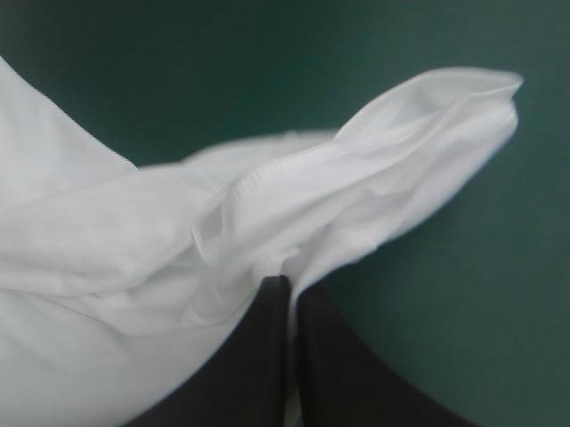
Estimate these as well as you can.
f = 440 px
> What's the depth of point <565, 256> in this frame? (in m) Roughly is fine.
0.24 metres.
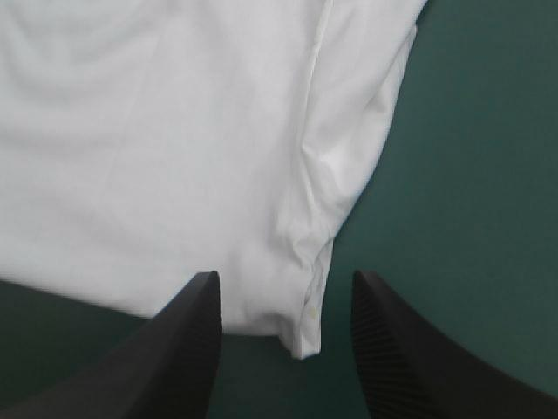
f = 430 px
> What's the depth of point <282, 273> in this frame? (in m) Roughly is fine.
0.23 metres.
